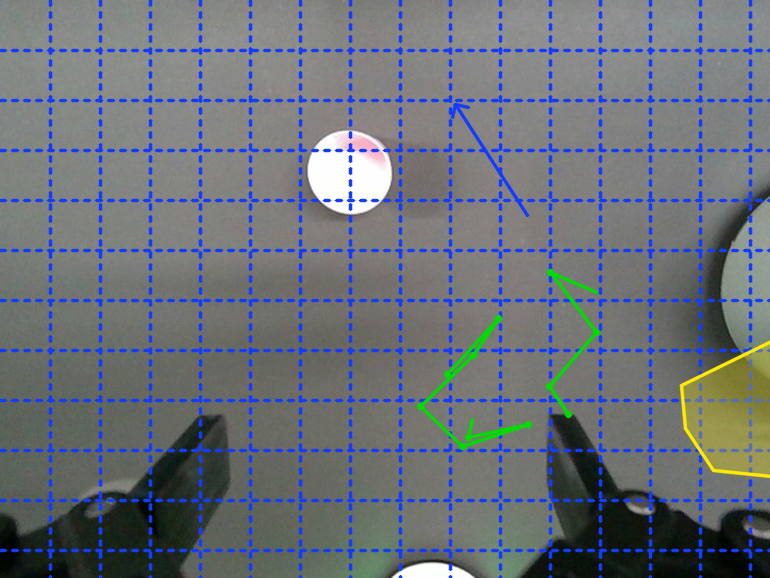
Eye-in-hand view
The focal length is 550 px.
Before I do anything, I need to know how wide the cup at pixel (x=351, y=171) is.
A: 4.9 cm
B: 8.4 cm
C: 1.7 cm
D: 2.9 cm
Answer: B
